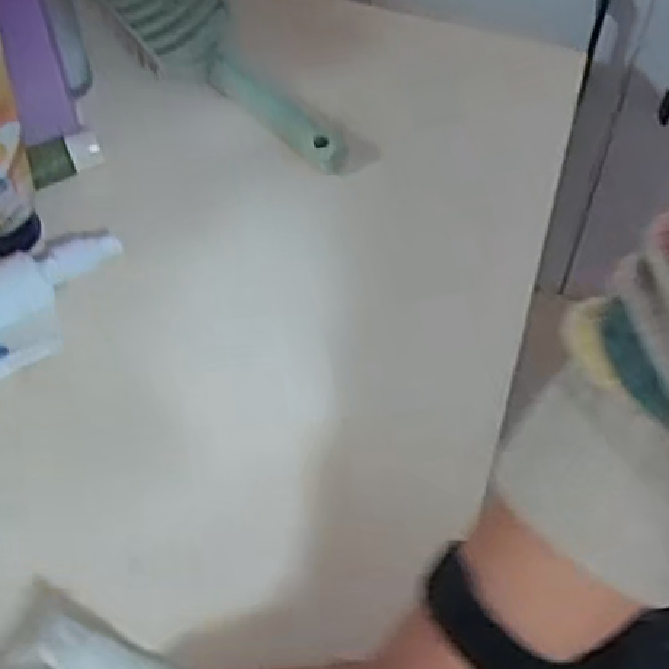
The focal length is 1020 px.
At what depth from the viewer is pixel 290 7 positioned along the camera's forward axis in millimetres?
698

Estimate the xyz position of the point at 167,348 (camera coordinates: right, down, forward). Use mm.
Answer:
(-108, 9, 674)

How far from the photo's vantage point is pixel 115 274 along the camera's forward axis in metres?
0.659

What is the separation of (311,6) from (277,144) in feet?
0.368

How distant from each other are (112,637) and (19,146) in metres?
0.266

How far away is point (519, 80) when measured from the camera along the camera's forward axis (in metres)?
0.712

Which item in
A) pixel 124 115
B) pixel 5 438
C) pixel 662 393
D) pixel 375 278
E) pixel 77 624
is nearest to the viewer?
pixel 662 393

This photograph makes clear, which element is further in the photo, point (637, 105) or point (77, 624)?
point (637, 105)

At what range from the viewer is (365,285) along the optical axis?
732 mm

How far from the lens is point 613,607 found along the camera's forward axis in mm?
379

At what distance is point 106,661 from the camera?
0.473 m

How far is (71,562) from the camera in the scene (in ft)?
1.757

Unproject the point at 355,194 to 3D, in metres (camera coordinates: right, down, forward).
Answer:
(0.015, -0.097, 0.700)

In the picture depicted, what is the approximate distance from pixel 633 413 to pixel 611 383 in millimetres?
13

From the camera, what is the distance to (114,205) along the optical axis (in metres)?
0.672

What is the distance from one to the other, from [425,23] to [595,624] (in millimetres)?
485

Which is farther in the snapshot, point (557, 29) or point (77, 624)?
point (557, 29)

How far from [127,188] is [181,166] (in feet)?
0.123

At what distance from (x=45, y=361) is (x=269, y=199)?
193 millimetres

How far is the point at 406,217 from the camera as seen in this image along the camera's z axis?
0.718 meters

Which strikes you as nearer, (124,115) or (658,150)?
(124,115)

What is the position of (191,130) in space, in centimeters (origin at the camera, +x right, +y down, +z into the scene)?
(-9.3, -13.3, 66.8)

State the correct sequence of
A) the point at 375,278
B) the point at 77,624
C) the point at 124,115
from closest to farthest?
the point at 77,624
the point at 124,115
the point at 375,278
